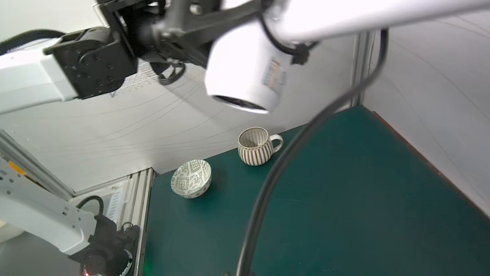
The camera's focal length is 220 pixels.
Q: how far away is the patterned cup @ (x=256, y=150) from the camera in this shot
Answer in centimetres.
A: 62.1 centimetres
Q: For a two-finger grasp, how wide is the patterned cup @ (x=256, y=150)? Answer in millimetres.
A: 112 millimetres
